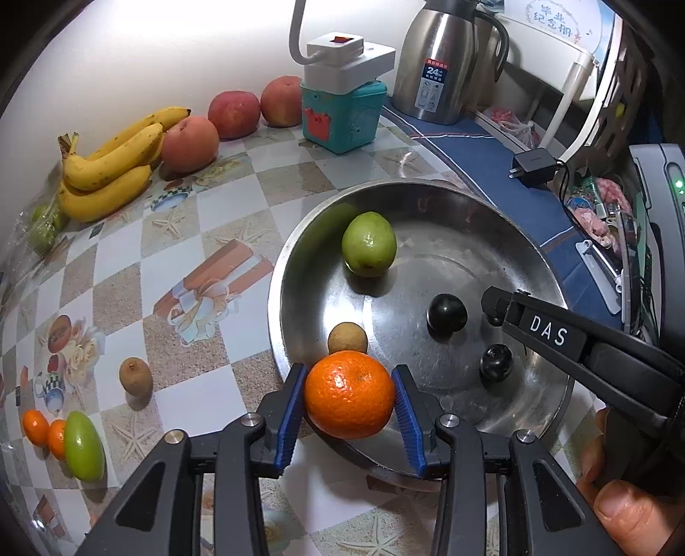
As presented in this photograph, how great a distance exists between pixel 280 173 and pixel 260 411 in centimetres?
23.7

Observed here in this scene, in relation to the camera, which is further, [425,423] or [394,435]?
[394,435]

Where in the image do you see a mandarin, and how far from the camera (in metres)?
(349, 394), 0.095 metres

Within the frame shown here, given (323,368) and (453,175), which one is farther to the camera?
(453,175)

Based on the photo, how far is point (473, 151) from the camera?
0.316 metres

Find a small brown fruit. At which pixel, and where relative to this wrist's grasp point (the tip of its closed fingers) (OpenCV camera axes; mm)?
(348, 338), offset (1, -13, 20)

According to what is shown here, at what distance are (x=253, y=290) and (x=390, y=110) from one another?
38.6cm

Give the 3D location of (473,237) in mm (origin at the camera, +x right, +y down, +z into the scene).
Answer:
(116, -59, 216)

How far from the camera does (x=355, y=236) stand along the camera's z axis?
0.567 feet

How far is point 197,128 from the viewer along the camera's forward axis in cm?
20.5

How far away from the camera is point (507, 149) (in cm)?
35.0

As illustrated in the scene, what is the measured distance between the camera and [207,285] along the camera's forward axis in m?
0.180

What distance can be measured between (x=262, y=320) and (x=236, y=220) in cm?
10.1

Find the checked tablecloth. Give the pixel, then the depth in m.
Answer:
[240,201], 0.219 m

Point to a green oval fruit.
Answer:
(84, 445)

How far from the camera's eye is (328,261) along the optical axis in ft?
0.618

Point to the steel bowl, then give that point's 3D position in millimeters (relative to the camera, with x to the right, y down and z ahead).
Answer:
[552,411], at (141, 76, 127)

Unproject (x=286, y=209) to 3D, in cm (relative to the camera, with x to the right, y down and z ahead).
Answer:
(-5.3, -8.1, 21.8)

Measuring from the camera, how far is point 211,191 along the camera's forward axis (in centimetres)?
22.5

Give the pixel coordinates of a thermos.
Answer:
(437, 60)

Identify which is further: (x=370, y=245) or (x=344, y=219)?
(x=344, y=219)

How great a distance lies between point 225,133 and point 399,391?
35.0 centimetres

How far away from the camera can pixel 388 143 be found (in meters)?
0.292
